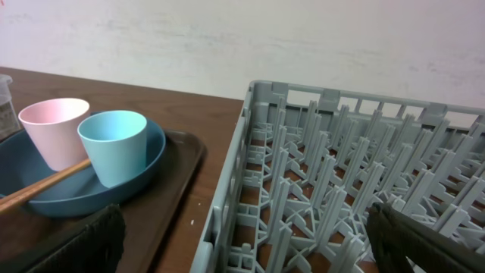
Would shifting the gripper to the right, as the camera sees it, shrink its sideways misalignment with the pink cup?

no

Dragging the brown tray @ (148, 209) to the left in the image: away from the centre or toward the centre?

away from the centre

